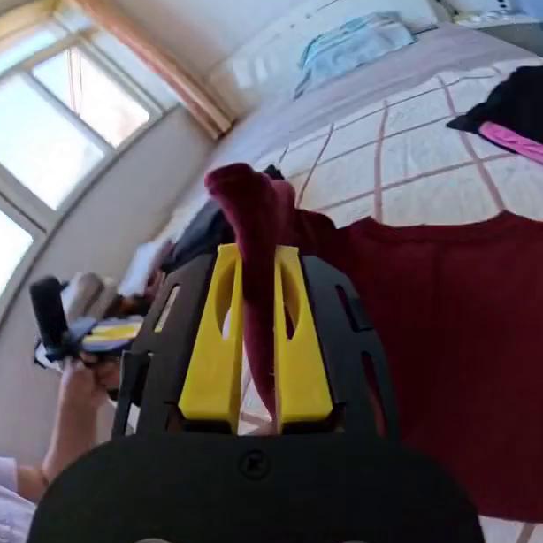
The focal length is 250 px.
**How far into the scene is the surface at (325, 329), counting from the camera? Reply in plain English.**
Roughly 80 mm.

**If I'm looking through this camera, how far away is the surface at (167, 182)? Reply in plain English.**
1440 mm or so.

**Depth estimate for the surface at (108, 115), please. Reply in plain English.**
Around 1362 mm.

**In three-dimensional space, how far apart are the surface at (325, 329) and the surface at (142, 95)? Reply in plain English.**
~2273 mm

